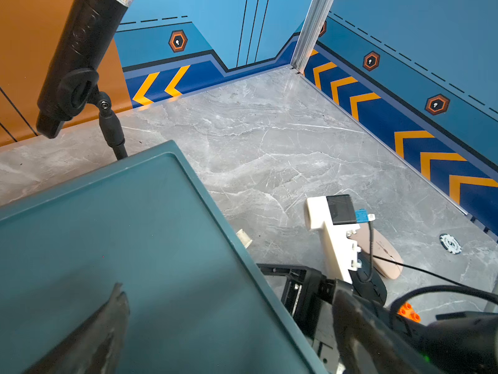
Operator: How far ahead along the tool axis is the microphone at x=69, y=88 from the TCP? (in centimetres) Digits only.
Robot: 15.6
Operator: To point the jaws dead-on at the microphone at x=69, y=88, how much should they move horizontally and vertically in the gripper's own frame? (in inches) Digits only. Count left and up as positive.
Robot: [+6.2, +2.9]
